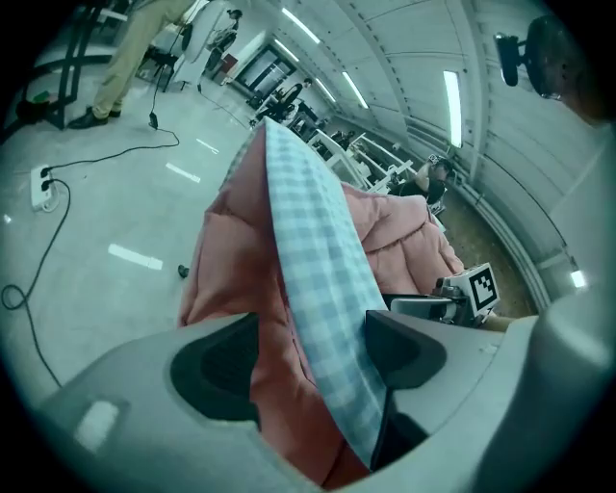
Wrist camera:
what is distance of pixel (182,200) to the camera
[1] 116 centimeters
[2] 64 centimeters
[2]
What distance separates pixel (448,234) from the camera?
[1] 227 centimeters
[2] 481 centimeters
[1]
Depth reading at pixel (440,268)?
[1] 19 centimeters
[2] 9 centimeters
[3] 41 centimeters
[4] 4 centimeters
[3]
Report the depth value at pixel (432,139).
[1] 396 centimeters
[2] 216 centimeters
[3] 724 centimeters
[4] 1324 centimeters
[2]
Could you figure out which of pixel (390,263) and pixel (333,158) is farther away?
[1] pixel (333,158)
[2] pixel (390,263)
[1]
